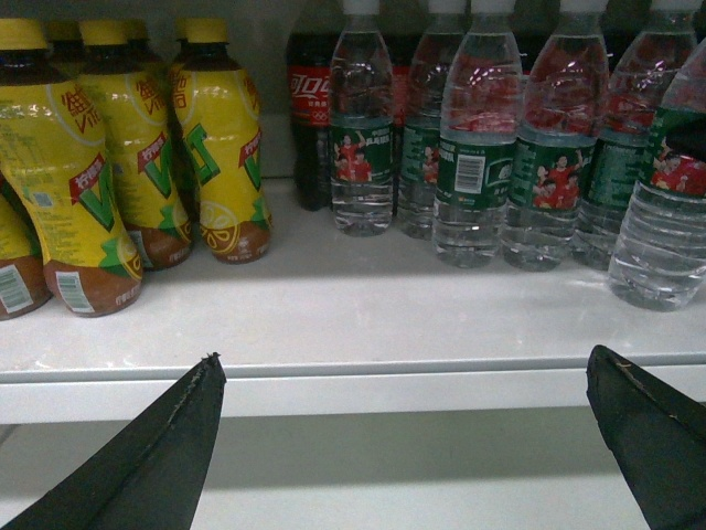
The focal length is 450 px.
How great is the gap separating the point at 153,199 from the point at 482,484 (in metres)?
0.45

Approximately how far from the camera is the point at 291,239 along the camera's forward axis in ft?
1.53

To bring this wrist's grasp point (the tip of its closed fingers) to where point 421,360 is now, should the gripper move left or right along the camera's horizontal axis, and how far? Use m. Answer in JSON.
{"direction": "right", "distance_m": 0.032}

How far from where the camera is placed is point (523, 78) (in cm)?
35.2

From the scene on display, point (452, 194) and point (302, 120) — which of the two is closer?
point (452, 194)

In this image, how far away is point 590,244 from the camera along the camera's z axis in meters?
0.40

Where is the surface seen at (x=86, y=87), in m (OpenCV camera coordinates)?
(-0.202, -0.138, 0.321)

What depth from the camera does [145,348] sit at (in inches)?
12.55

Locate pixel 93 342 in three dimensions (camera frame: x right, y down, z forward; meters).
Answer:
(-0.197, 0.049, 0.323)

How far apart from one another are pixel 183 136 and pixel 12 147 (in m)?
0.12

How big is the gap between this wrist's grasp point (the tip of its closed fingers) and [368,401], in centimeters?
21.2

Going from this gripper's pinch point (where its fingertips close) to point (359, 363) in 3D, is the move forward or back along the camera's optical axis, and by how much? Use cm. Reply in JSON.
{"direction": "forward", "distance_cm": 20.6}

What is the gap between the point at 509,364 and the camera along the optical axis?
0.31 m

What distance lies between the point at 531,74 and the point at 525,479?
42.0 cm

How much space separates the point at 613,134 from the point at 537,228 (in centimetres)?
9.3

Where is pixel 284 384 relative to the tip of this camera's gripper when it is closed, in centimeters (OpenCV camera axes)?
(-6.2, 5.0, 19.8)

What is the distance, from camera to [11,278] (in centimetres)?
33.1

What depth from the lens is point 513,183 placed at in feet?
1.25

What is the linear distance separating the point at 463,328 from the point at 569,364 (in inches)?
3.04

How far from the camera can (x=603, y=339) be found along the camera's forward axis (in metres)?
0.33

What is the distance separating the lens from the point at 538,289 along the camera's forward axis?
383 millimetres

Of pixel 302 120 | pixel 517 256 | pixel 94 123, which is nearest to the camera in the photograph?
pixel 94 123

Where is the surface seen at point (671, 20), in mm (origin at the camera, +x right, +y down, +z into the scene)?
(224, -186, 320)

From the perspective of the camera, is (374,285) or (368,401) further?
(374,285)

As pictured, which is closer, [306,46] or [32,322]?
[32,322]

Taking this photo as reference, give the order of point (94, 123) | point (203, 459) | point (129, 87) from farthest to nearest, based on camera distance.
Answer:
point (129, 87)
point (94, 123)
point (203, 459)

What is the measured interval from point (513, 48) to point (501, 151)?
0.08m
